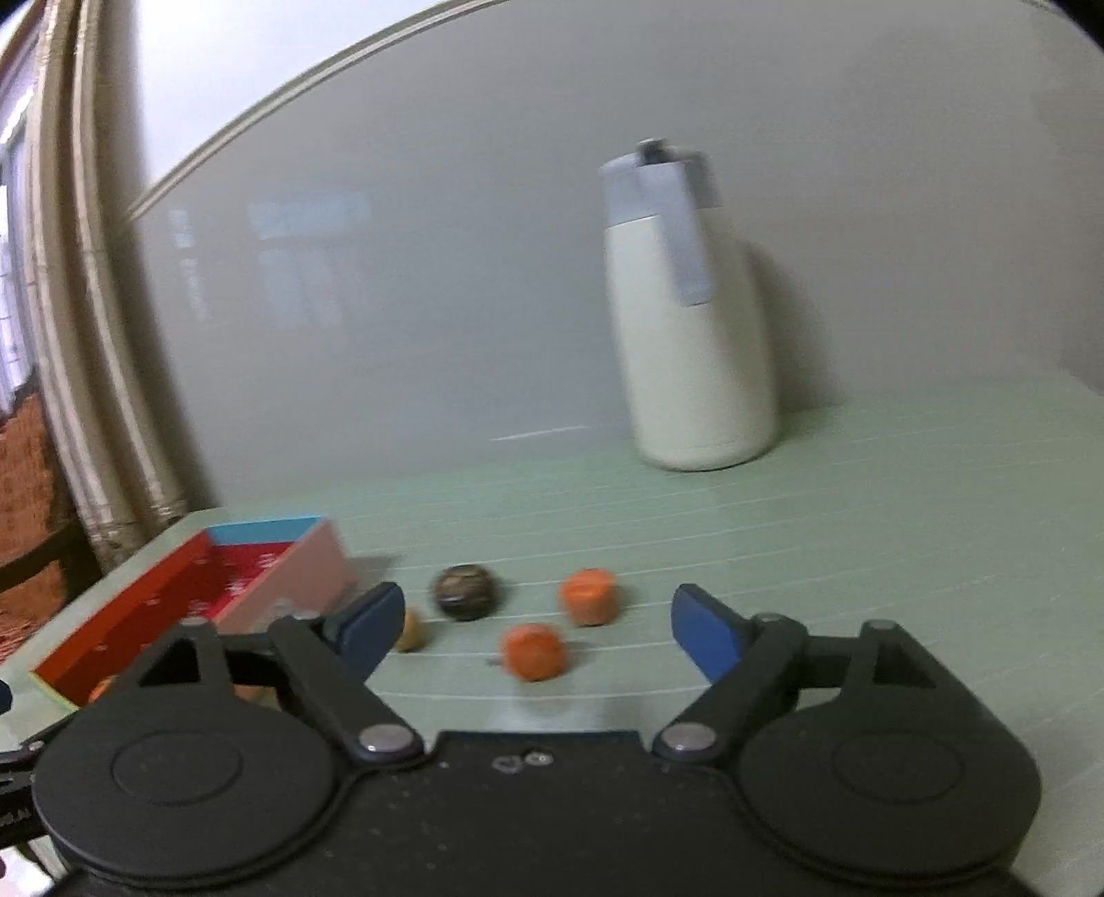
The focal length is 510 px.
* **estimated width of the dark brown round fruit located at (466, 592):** 4.1 cm
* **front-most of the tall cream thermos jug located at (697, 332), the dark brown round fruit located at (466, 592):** the dark brown round fruit
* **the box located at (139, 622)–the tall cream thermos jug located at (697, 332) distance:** 51.3 cm
